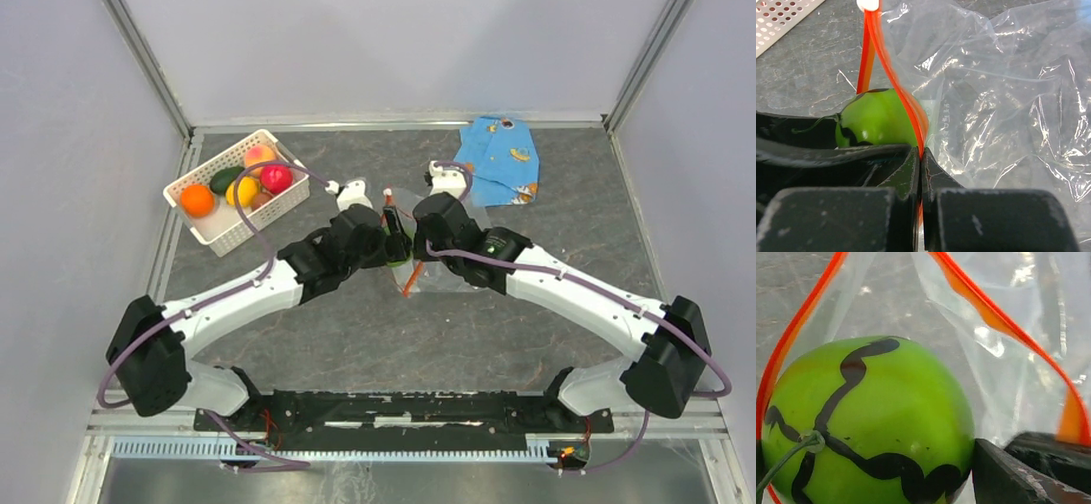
[request] The bright green striped fruit seen at <866, 437> from the surface at <1005, 386>, distance, in centimeters?
[reply] 30.7 centimeters.
[request] the bright green striped fruit seen at <866, 437> or the red-orange zipper seen at <795, 324> nearer to camera
[reply] The bright green striped fruit.
[request] Give me the range from the camera to the surface at <781, 408>. Give it in centimeters.
[reply] 12.0 centimeters.
[request] Now find how far the surface at <995, 458> is from the surface at <1040, 423>. Give it in centimeters.
[reply] 31.8 centimeters.
[request] Are the camera and the surface at <995, 458> less than 30 centimeters apart? Return a boolean.
[reply] True
[request] Depth order question: does the surface at <816, 405> come after the surface at <1040, 423> going away from the camera? Return a boolean.
[reply] False
[request] Tell me whether the surface at <1005, 386> is closer to the camera than the surface at <791, 499>. Return a boolean.
[reply] False
